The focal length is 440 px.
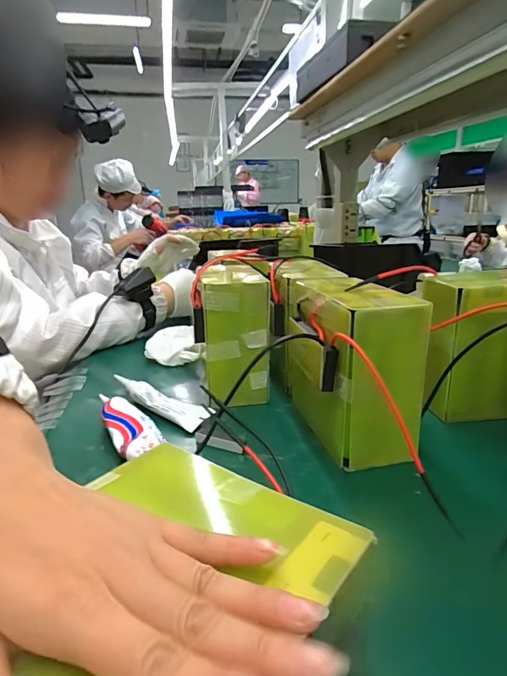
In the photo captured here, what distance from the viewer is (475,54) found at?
20.30 inches

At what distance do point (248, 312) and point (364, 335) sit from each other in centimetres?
15.8

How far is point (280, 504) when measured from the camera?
222mm

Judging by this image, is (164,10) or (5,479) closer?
(5,479)

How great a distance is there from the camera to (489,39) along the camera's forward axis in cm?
49.7

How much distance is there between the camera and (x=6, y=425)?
19.6 centimetres

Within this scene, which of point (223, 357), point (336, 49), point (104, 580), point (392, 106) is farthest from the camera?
point (336, 49)

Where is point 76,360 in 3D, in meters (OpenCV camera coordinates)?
(-0.275, 0.034, 0.673)

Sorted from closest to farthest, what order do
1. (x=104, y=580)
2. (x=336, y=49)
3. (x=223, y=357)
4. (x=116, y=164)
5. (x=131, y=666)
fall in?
(x=131, y=666)
(x=104, y=580)
(x=223, y=357)
(x=336, y=49)
(x=116, y=164)

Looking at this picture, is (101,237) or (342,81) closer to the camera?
(342,81)

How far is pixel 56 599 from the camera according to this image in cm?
13.9

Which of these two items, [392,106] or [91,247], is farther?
[91,247]

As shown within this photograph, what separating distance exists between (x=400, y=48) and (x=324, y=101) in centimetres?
37.4

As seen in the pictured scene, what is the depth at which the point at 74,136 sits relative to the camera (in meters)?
0.733

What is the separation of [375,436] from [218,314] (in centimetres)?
20.9

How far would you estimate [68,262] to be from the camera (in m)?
1.027

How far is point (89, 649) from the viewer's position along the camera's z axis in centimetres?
13.3

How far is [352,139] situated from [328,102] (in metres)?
0.174

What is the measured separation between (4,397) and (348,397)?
25.6 cm

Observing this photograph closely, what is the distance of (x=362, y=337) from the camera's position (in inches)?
14.29

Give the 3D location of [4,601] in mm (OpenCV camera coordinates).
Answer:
(-80, 84, 139)

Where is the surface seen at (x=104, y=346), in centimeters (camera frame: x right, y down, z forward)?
(-24.1, 1.4, 70.6)

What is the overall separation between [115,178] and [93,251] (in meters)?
0.412
